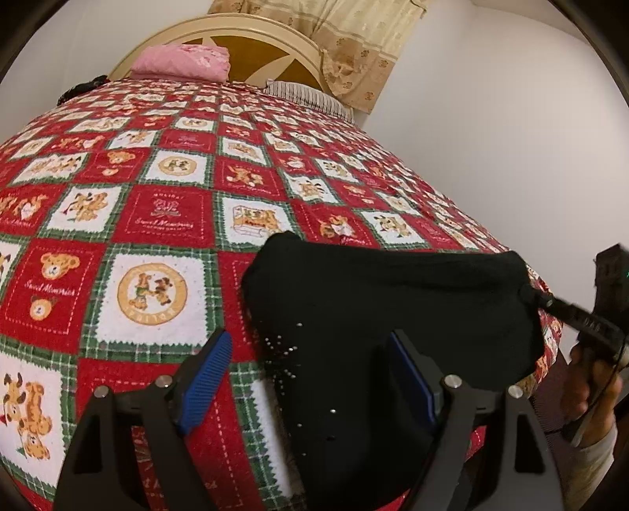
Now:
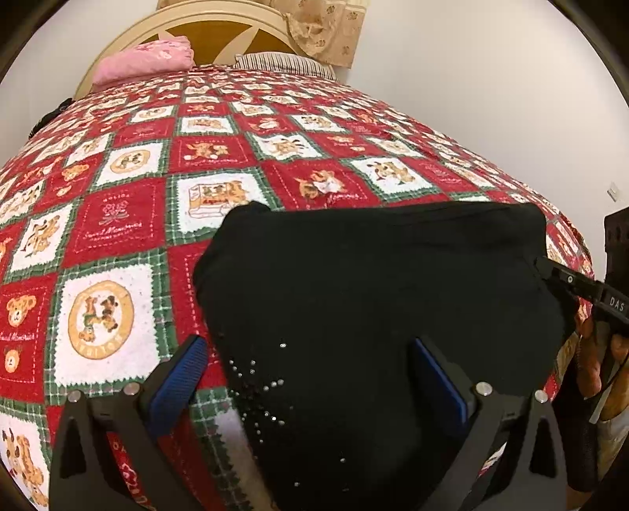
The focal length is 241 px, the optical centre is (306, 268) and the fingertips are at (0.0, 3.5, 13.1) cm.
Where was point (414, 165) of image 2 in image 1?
[412, 222]
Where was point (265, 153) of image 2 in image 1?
[294, 191]
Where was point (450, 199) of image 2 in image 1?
[438, 253]
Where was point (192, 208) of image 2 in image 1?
[236, 224]
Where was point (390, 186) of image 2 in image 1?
[390, 237]
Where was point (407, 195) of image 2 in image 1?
[403, 247]
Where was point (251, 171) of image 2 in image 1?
[282, 205]
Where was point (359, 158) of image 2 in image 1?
[368, 209]
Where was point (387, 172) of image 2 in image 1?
[389, 225]
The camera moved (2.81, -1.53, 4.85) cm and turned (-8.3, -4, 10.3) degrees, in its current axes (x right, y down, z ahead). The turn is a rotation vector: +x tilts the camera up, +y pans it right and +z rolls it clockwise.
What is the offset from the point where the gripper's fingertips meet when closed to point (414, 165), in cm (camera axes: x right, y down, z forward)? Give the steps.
Match in image 1: (412, 222)
Lens distortion: too large to triangulate
Estimated depth ≈ 27.4 cm
Right of the camera ≈ 14.2 cm
Down from the camera ≈ -13.6 cm
Offset = (right, down, depth) - fingertips = (14.2, -13.6, 27.4) - (0.0, 3.5, 13.1) = (14.2, -17.1, 14.3) cm
Between the fingers? no
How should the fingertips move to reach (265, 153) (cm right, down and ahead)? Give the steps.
Match in image 1: (294, 191)
Lens distortion: too large to triangulate
Estimated depth ≈ 24.8 cm
Right of the camera ≈ -4.7 cm
Down from the camera ≈ -13.0 cm
Offset = (right, down, depth) - fingertips = (-4.7, -13.0, 24.8) - (0.0, 3.5, 13.1) = (-4.7, -16.5, 11.7) cm
Between the fingers? no
